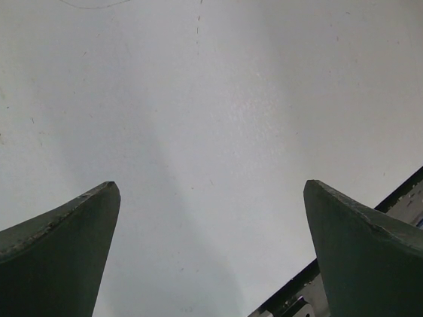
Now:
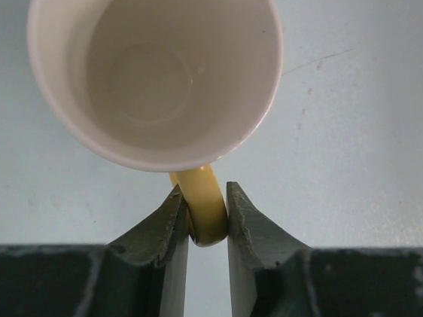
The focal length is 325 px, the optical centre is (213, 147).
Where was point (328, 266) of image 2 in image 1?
on the gripper
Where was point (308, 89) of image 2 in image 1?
[200, 0]
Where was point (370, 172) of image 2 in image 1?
[262, 77]
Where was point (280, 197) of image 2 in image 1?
[190, 94]
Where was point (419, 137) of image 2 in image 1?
[294, 51]
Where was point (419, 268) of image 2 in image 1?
on the gripper
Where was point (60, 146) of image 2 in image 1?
out of view
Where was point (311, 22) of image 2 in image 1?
out of view
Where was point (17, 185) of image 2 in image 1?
out of view
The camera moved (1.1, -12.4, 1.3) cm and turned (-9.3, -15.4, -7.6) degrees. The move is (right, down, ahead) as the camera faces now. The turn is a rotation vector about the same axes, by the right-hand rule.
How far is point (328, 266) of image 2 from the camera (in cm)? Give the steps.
Match in image 1: it moves with the camera, so can't triangulate
Depth by eye ≈ 3.2 cm
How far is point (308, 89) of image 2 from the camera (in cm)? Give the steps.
Match in image 1: (200, 0)
Lens distortion: small
With the camera's turn undone = (200, 0) rotated by (9.3, 15.4, 7.6) degrees = (318, -71)
Shift in y = -71 − 89 = -160 px
Pixels from centre = -71 − 147 = -218 px
Depth = (focal length × move down − pixels from centre × move ahead) ÷ shift = (325 × (-12.4) − (-218) × 1.3) ÷ (-160) = (-4030 − (-283.4)) ÷ (-160) = -3746.6 ÷ (-160) = 23.4 cm
